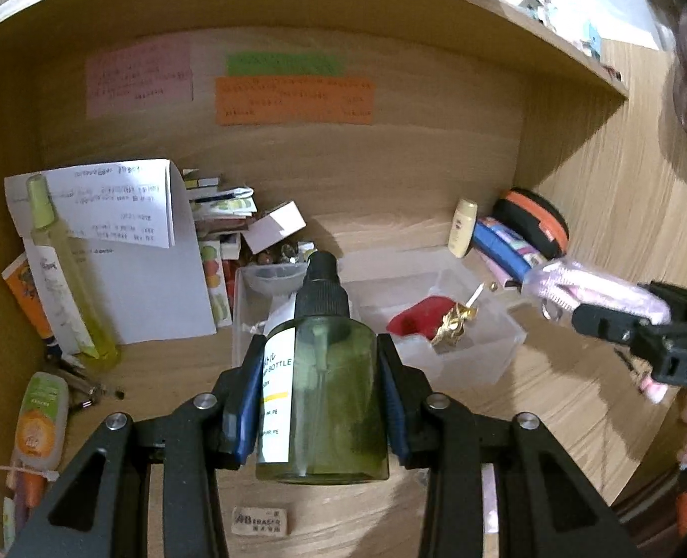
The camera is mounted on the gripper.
Depth reading at the point at (390, 149)? About 41.5 centimetres
Could you estimate how far the wooden desktop at (549, 417) is from the camera? About 25.3 centimetres
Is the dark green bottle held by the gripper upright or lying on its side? The dark green bottle is upright.
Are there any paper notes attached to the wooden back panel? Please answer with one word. Yes
Determine whether the point at (285, 394) or the point at (394, 36) is closer to the camera. The point at (285, 394)
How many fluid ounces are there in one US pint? 16 US fluid ounces
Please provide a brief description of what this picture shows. A black gripper holds a dark green bottle in front of a wooden desk and shelf, on which there are a clear plastic container, papers, an eraser and various small items.
How far into the scene is the point at (138, 350), counting from the camera? About 28.9 centimetres
